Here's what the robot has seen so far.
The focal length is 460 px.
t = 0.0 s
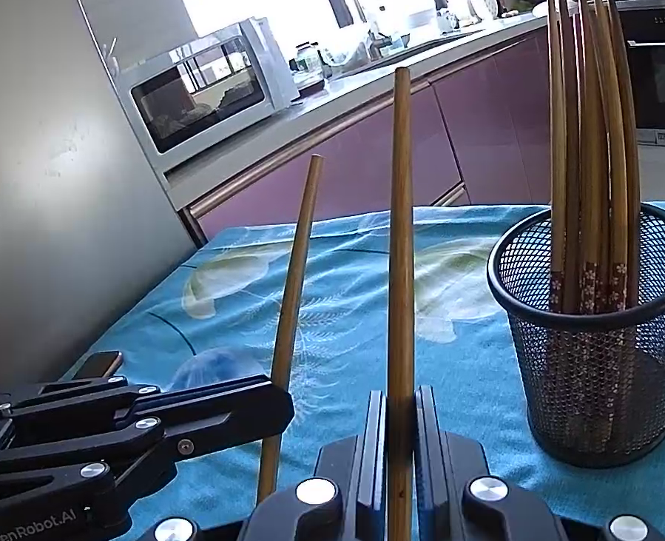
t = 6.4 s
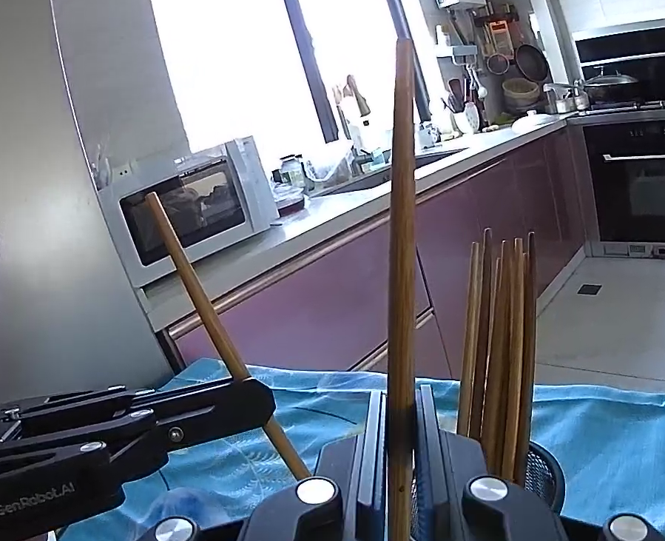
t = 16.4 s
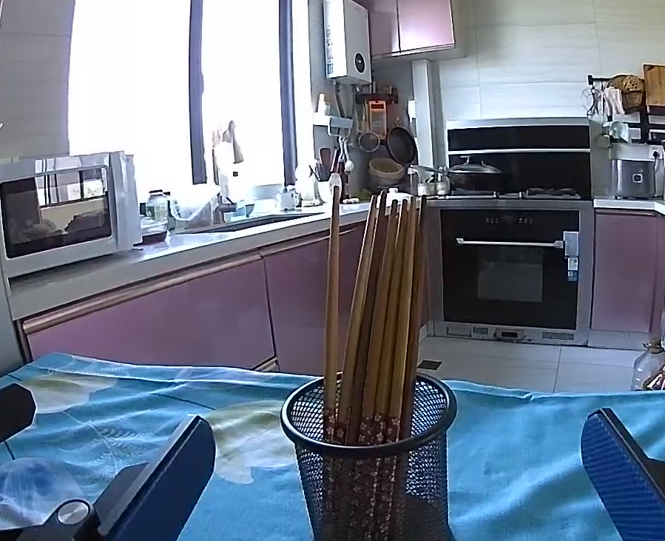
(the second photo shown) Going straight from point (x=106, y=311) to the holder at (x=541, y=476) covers 66 cm.
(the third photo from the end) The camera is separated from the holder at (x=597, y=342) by 14 cm.
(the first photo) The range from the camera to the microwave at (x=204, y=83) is 94 cm.
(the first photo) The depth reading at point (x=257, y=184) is 87 cm.
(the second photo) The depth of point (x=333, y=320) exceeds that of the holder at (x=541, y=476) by 88 cm.
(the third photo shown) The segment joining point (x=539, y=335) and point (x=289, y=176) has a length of 166 cm.
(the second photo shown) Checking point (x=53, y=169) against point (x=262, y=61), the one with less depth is point (x=53, y=169).
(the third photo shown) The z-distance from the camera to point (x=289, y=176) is 258 cm.
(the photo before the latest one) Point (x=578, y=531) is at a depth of 6 cm.
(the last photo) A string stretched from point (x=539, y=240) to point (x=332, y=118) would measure 132 cm.
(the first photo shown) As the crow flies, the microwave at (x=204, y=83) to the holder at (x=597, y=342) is 100 cm.
